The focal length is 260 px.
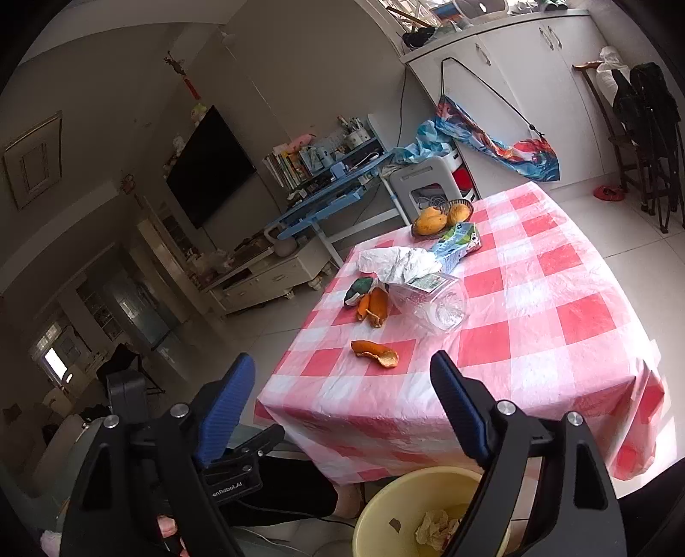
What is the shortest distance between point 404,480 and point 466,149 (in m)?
1.30

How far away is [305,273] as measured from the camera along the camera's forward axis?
1773mm

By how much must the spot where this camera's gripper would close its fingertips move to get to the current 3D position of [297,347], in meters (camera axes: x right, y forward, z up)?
(-0.078, 0.310, -0.066)

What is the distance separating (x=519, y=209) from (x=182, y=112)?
268.5cm

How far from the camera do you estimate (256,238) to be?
6.272ft

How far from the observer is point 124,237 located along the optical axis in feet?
10.87

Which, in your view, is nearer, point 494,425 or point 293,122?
point 494,425

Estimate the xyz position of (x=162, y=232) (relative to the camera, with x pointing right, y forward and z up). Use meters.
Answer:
(-2.544, 3.039, 0.783)

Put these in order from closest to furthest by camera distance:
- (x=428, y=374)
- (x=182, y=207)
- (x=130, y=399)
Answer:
(x=130, y=399), (x=428, y=374), (x=182, y=207)

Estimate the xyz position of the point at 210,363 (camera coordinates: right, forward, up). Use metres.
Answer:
(-1.091, 1.933, -0.628)

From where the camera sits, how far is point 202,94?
1526 mm

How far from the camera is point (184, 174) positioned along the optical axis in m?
2.07

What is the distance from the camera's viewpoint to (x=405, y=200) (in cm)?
135.6

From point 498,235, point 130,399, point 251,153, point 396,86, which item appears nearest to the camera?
point 130,399

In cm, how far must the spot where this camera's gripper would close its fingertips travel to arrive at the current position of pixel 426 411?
13.5

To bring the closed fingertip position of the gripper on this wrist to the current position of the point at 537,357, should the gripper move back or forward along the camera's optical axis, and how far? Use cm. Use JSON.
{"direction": "forward", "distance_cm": 5.0}

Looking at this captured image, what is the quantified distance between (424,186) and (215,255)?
2.04 m

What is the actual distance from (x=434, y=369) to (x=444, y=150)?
1.26m

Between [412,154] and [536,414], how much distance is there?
1.27m

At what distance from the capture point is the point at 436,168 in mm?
1107

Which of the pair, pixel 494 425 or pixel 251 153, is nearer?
pixel 494 425

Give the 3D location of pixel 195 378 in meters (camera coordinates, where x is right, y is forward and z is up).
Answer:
(-1.228, 1.864, -0.762)

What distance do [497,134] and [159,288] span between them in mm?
4948

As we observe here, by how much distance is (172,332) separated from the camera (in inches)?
156.40

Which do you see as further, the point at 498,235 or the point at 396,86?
the point at 396,86

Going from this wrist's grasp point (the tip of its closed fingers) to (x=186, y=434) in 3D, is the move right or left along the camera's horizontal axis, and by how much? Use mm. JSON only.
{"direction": "left", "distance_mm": 49}

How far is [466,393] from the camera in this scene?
0.260ft
